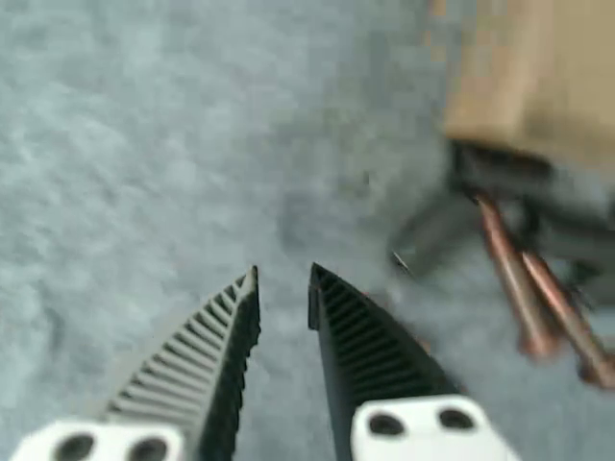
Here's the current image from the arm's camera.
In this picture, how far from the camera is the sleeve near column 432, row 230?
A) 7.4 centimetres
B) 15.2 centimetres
B
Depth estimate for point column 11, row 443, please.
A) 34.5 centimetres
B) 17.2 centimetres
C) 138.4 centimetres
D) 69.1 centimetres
B
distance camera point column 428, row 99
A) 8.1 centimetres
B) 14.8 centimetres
B
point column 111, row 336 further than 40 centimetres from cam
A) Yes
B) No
B
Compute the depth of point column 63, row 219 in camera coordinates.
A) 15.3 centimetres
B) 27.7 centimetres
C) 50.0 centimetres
A
